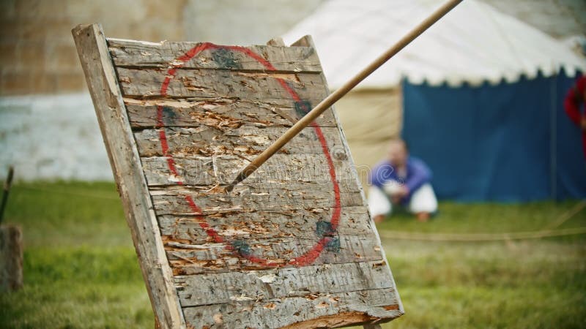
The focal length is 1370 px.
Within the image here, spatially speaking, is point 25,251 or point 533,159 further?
point 533,159

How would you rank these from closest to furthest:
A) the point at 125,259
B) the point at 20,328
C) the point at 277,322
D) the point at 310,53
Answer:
the point at 277,322, the point at 310,53, the point at 20,328, the point at 125,259

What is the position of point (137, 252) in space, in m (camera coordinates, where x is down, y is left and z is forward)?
(0.29, 0.51, 4.52)

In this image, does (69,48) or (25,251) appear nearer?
(25,251)

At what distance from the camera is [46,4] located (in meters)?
22.6

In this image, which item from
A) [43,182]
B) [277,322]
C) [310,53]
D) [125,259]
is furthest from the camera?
[43,182]

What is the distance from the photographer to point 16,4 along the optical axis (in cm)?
2272

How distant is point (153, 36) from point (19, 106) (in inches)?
98.5

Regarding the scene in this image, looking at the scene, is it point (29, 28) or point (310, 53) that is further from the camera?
point (29, 28)

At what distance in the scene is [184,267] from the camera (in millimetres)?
4422

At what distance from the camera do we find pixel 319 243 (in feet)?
16.3

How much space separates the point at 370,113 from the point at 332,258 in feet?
49.4

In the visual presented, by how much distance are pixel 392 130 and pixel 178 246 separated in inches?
618

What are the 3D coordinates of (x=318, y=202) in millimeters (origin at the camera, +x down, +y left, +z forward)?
(141, -95, 5137)

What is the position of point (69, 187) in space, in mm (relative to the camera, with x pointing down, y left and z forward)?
(336, 3251, 20016)

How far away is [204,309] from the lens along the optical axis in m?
4.36

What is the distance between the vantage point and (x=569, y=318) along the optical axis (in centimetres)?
775

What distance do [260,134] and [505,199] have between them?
551 inches

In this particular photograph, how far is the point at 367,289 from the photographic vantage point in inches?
195

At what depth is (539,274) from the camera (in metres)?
9.84

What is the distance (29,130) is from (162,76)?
18.3 meters

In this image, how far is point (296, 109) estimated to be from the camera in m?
5.37

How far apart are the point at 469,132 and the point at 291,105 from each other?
14343 mm
